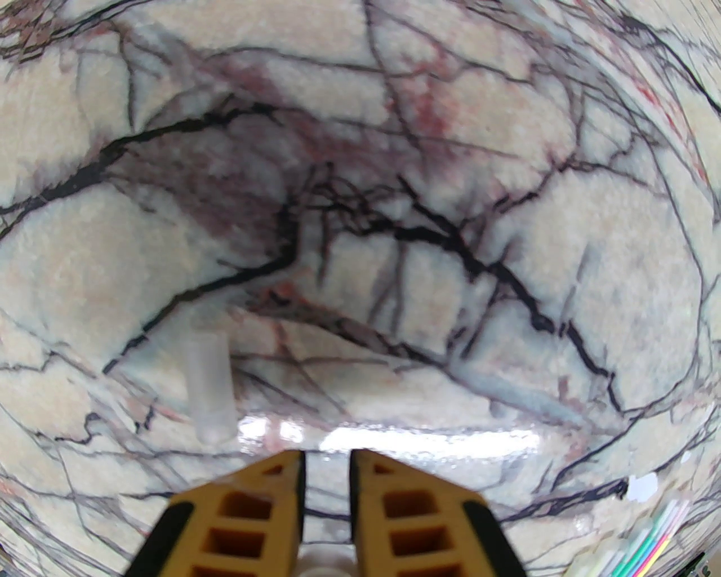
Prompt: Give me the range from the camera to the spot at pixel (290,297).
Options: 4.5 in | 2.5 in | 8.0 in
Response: 4.5 in

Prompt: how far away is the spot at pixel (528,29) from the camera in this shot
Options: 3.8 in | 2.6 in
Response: 3.8 in

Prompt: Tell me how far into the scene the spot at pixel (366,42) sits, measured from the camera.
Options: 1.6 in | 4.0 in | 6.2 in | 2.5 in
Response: 4.0 in

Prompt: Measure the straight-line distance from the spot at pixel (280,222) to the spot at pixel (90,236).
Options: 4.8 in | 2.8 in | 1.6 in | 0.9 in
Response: 2.8 in

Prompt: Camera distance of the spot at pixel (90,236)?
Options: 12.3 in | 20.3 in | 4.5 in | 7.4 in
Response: 4.5 in

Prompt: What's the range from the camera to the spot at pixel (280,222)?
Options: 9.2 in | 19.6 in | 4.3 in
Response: 4.3 in

